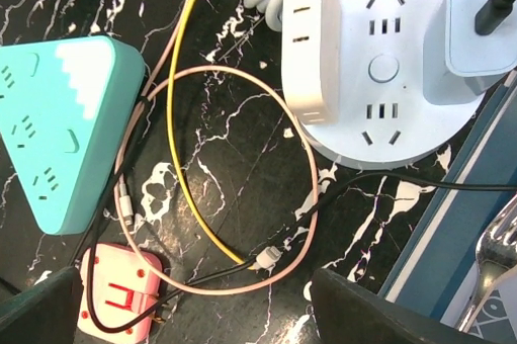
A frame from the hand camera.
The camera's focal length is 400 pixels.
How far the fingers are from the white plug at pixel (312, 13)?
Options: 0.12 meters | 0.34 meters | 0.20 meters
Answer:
0.12 meters
